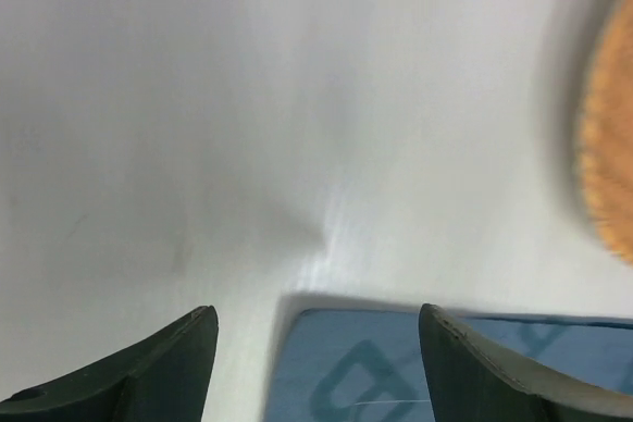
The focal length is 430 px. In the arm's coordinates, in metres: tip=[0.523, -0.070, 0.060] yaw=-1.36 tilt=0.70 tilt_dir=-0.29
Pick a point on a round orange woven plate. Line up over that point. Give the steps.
Round orange woven plate: pixel (618, 116)
Where the gripper would land: (287, 288)
Error right in the image ≈ 0.154 m
Error up in the image ≈ 0.069 m
Image right, in the arm's axes = (cos(yaw), sin(yaw)) = (cos(-1.36), sin(-1.36)) = (0.209, -0.978)
Image up, in the arm's axes = (-sin(yaw), cos(yaw)) = (0.978, 0.209)
Move = error right · image right + error up · image up = 0.154 · (0.209, -0.978) + 0.069 · (0.978, 0.209) = (0.100, -0.136) m
Target = tip + move = (0.523, -0.070) + (0.100, -0.136) = (0.623, -0.206) m
Length of the move = √(0.100² + (-0.136)²) = 0.169 m
Already lined up (within 0.02 m)? 0.169 ≥ 0.02, so no
